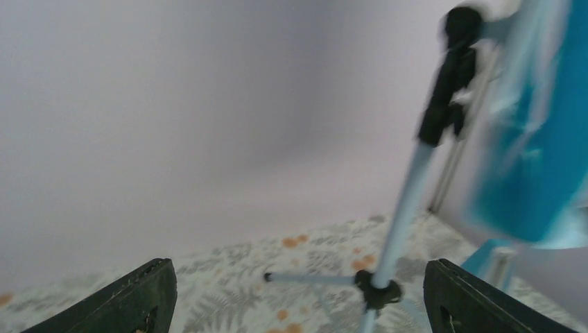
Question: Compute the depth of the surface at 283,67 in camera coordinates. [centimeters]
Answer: 58.7

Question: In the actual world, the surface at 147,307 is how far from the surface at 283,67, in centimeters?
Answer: 55.8

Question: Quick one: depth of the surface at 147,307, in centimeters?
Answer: 7.8

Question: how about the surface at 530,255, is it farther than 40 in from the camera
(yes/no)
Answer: No

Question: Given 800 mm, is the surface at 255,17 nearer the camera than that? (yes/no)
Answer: Yes

